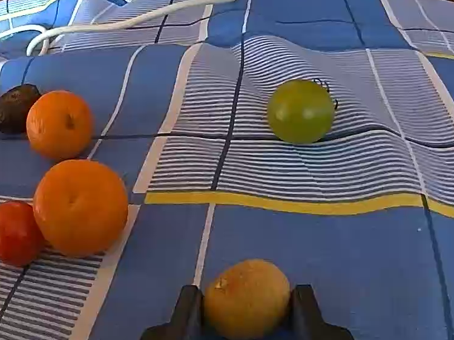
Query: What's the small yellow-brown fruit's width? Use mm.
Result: Around 28 mm, I'd say.
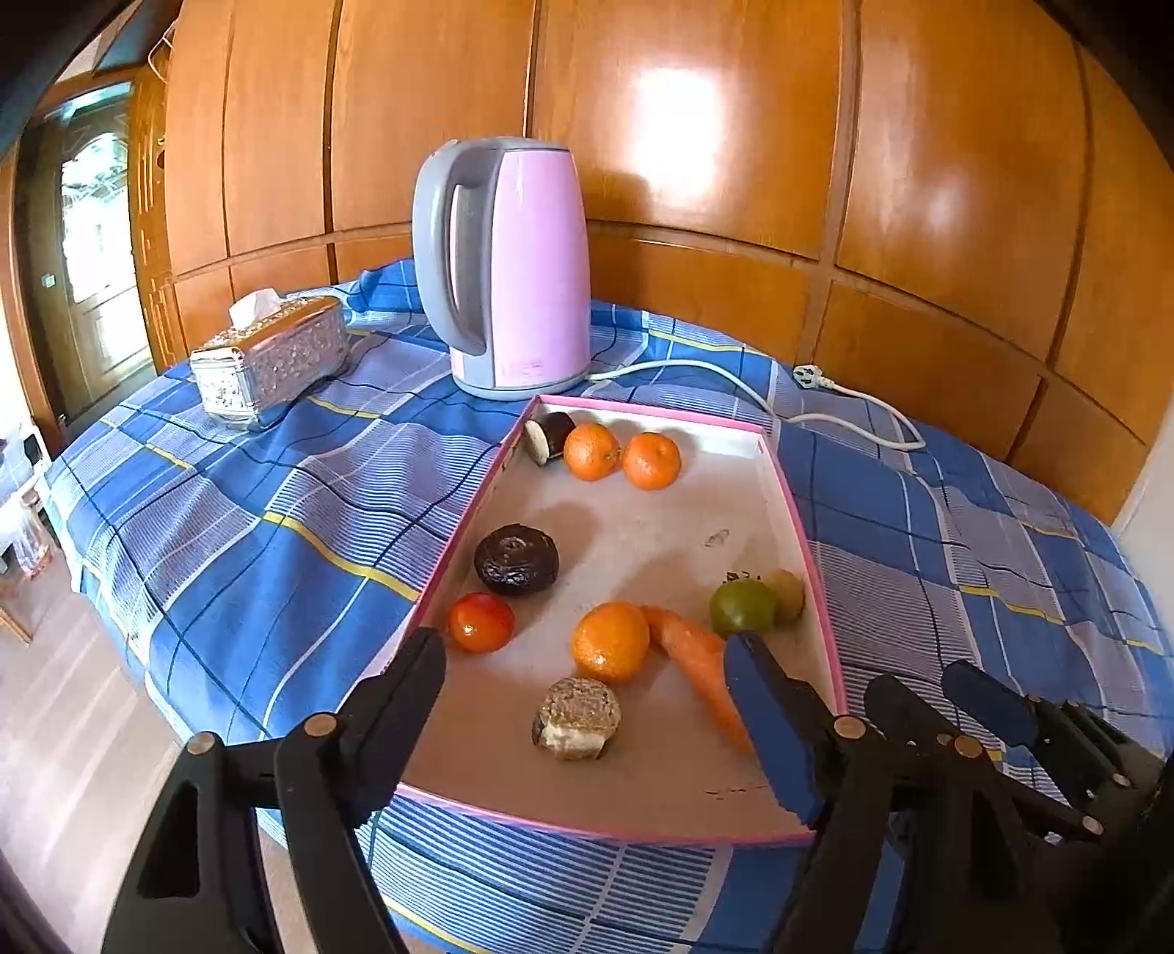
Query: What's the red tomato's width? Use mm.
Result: Around 33 mm, I'd say.
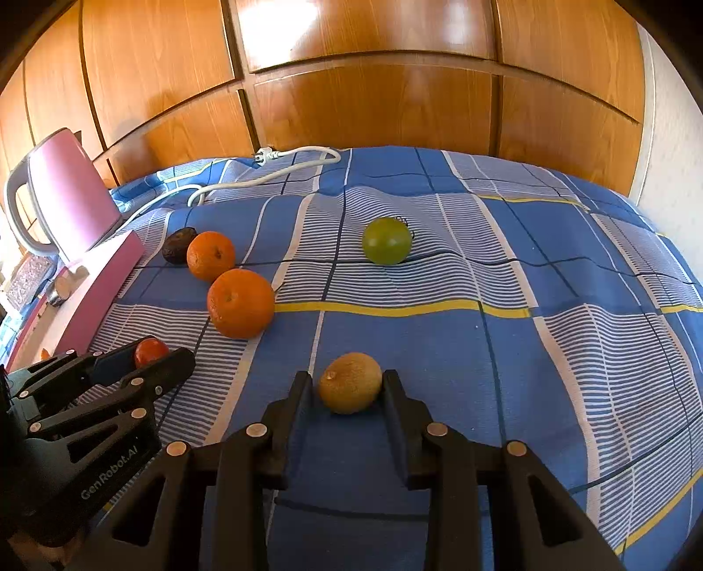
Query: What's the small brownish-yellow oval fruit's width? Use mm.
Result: Around 29 mm, I'd say.
